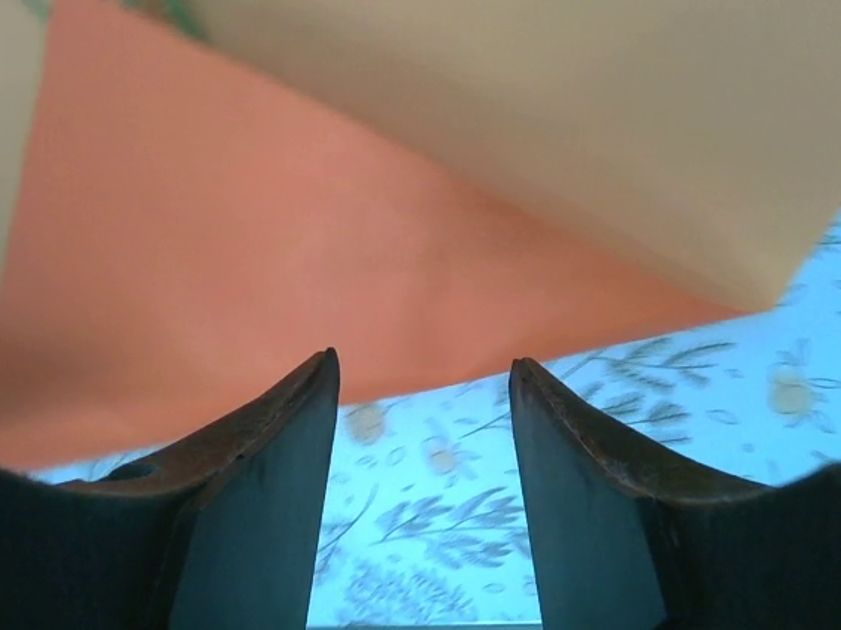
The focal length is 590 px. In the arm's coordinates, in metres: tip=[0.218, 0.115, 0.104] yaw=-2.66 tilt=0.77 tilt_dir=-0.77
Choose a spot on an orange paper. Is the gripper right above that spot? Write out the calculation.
Orange paper: pixel (215, 230)
Going straight down, the gripper lands at: (493, 309)
Gap right in the picture ~ -0.127 m
Gap up in the picture ~ 0.030 m
Picture right, in the arm's axes = (cos(yaw), sin(yaw)) = (cos(-2.66), sin(-2.66)) = (-0.886, -0.463)
Picture up, in the arm's axes = (-sin(yaw), cos(yaw)) = (0.463, -0.886)
Move = gap right * picture right + gap up * picture up = -0.127 * (-0.886, -0.463) + 0.030 * (0.463, -0.886) = (0.126, 0.032) m
Goal = tip + move = (0.218, 0.115) + (0.126, 0.032) = (0.344, 0.147) m
Length of the move = sqrt(0.126**2 + 0.032**2) = 0.130 m
Lined up (within 0.02 m)? 0.130 >= 0.02, so no
